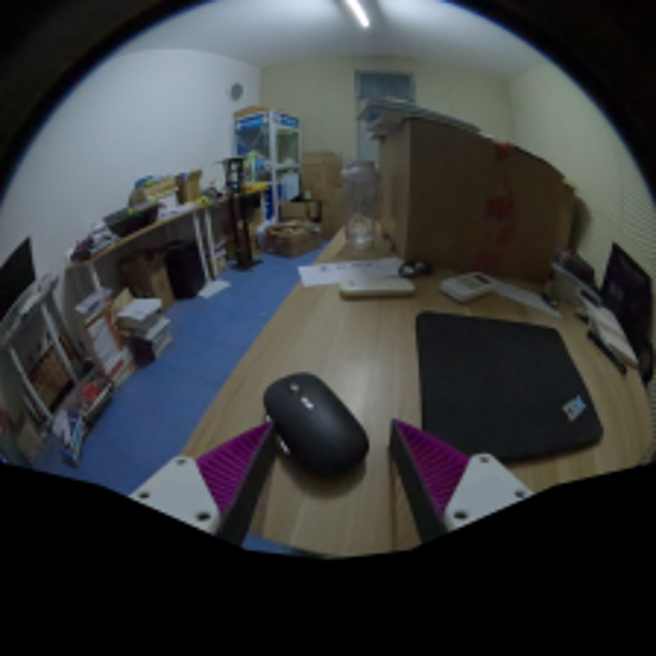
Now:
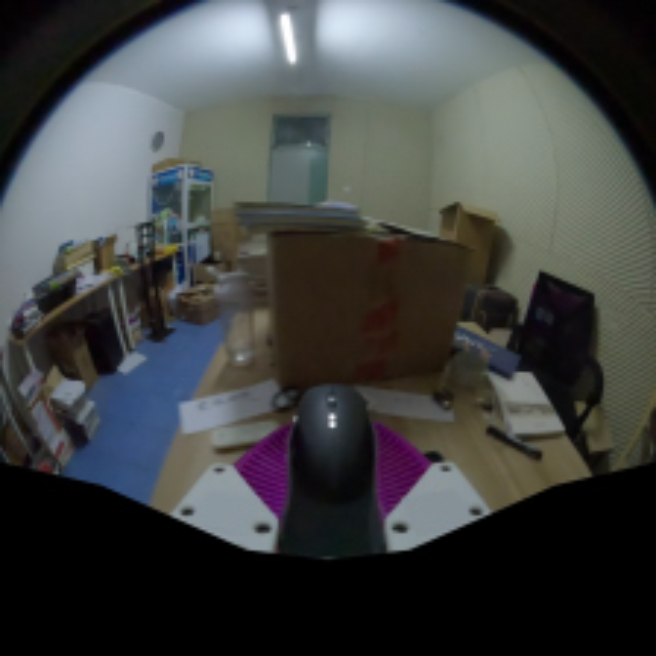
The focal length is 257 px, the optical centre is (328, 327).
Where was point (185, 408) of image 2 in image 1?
[304, 271]
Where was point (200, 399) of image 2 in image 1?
[321, 265]
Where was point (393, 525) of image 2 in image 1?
on the gripper
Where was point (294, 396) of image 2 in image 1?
[421, 267]
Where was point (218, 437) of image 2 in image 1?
[347, 284]
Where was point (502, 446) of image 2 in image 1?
[599, 352]
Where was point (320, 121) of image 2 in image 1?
[404, 79]
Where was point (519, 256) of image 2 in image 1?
[596, 228]
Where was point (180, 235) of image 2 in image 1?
[268, 174]
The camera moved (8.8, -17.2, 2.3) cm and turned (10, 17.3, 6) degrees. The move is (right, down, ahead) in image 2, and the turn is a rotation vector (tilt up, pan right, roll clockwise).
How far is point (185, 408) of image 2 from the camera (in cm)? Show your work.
Same point in image 1: (304, 271)
Lens distortion: too large to triangulate
Depth: about 42.7 cm
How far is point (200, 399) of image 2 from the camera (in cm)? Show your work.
Same point in image 1: (321, 265)
Lens distortion: too large to triangulate
Depth: about 45.7 cm
